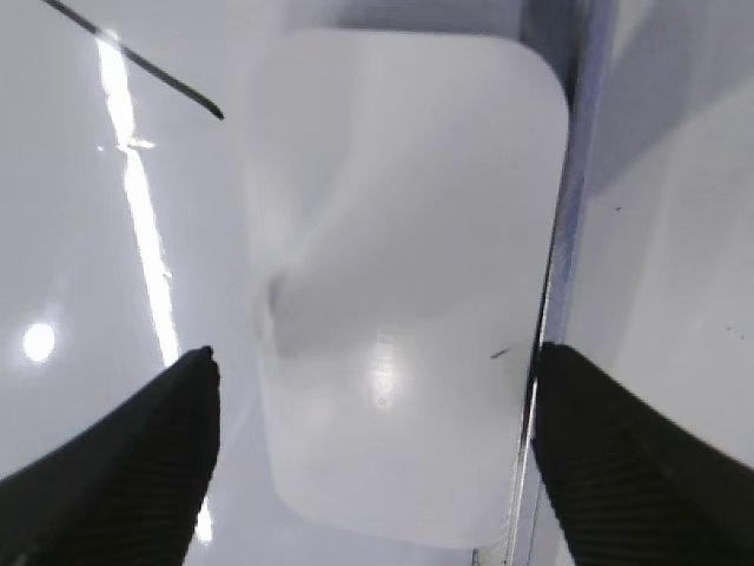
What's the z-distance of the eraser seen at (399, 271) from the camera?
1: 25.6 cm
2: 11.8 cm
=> 2
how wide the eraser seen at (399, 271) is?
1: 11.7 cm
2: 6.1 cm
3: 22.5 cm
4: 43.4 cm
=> 2
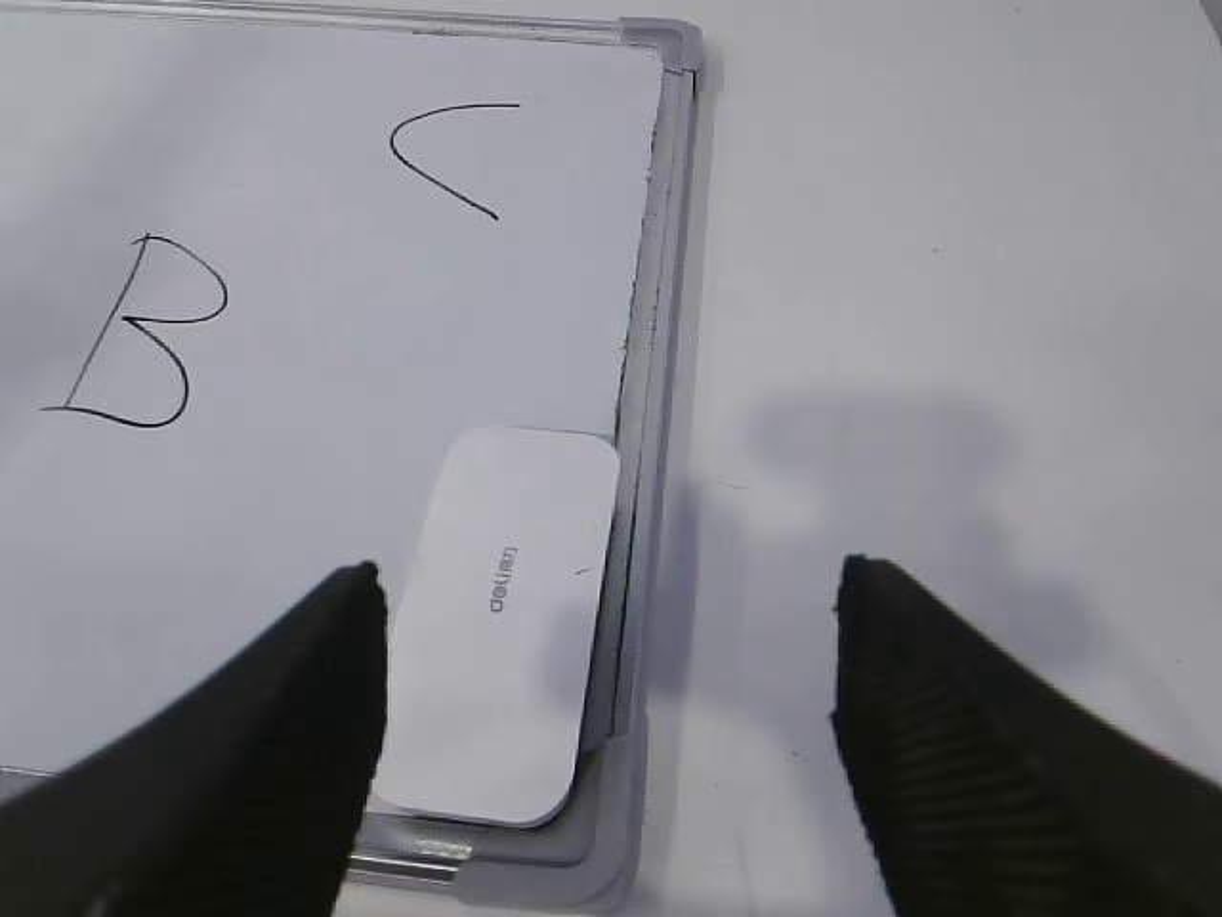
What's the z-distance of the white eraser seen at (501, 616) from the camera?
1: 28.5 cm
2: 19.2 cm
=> 1
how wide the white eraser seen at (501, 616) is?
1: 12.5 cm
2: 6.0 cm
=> 2
